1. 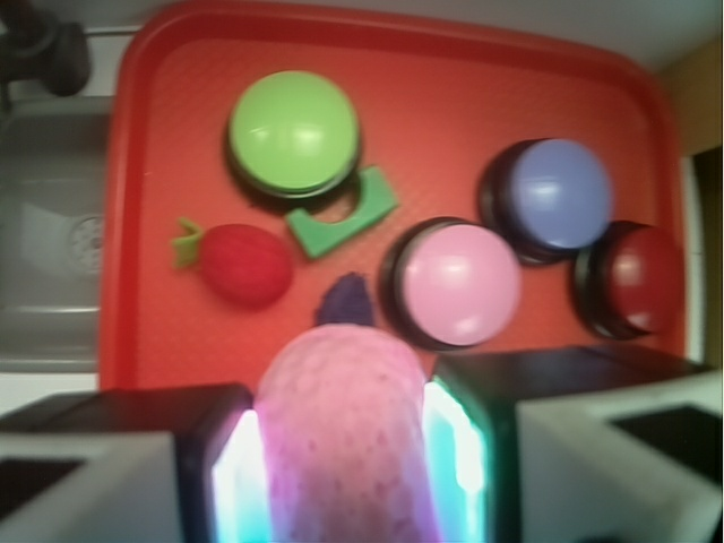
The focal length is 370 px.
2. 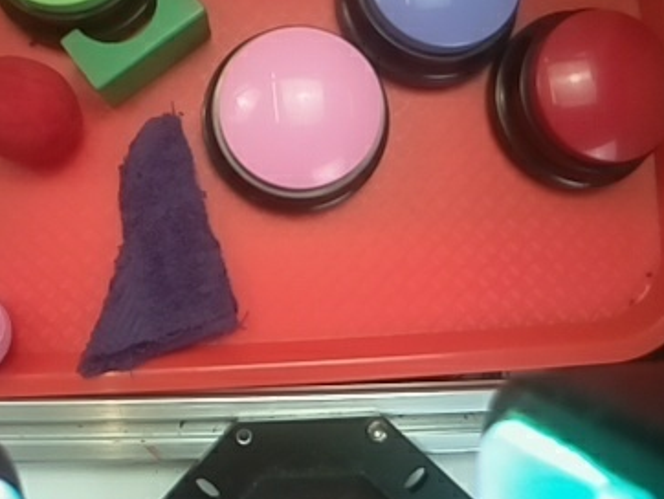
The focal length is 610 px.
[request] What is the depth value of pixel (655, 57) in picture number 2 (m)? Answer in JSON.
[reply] {"answer_m": 0.292}
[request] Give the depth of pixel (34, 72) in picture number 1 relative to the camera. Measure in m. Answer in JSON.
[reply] {"answer_m": 0.201}
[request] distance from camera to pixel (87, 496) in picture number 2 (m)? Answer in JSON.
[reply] {"answer_m": 0.271}
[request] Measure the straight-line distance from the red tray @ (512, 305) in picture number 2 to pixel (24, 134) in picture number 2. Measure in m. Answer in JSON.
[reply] {"answer_m": 0.238}
